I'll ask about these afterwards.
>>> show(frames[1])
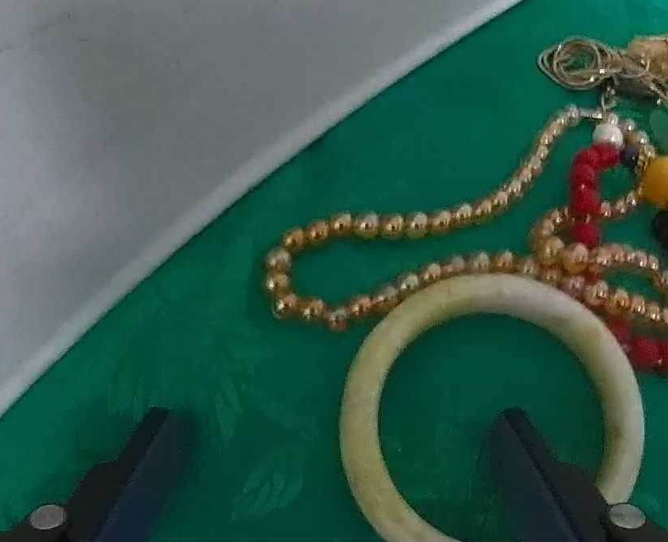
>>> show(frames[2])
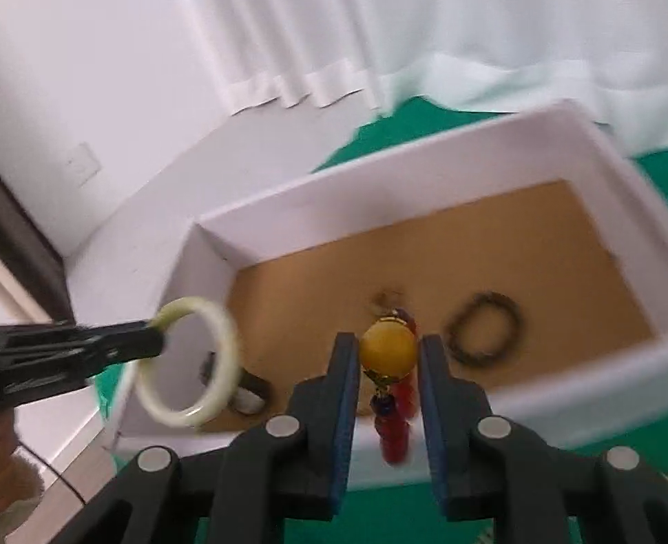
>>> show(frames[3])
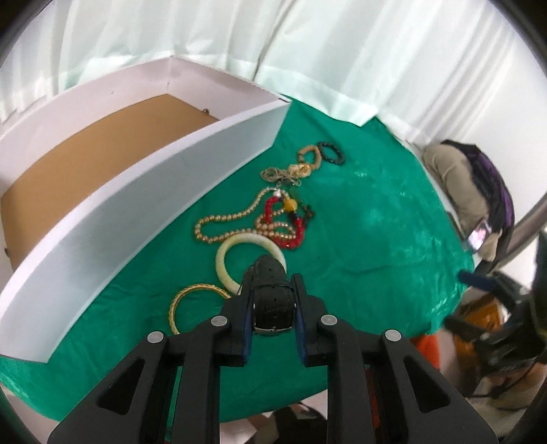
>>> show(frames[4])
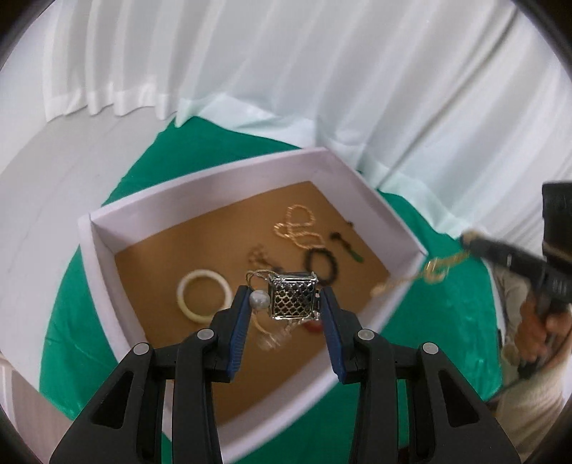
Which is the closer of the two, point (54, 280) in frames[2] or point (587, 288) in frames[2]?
Point (587, 288) in frames[2].
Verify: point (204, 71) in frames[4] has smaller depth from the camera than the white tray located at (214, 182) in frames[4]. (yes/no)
No.
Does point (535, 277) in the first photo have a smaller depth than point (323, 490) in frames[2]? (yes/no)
No.
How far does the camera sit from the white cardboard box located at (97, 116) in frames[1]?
4 inches.
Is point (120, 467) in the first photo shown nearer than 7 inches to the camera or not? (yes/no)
Yes.
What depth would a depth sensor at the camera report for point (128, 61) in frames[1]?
3 inches.
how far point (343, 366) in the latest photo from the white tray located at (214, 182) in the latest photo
12 inches.
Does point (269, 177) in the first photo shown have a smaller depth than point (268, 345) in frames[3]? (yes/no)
Yes.
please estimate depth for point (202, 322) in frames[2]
19 inches.
